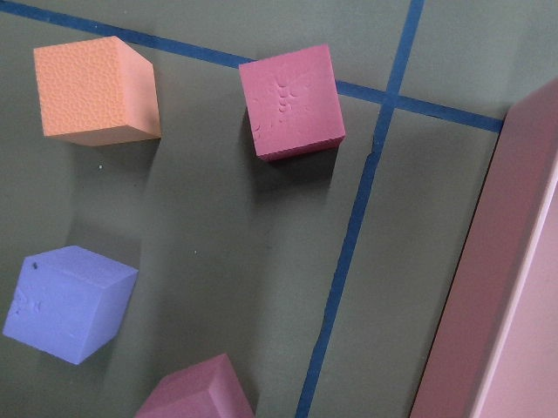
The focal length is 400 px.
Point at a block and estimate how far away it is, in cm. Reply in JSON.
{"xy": [295, 117], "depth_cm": 26.3}
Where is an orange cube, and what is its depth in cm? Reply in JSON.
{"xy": [98, 95], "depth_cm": 27.1}
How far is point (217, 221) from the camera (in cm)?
32.9
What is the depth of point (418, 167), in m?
0.314
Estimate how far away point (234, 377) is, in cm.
32.8
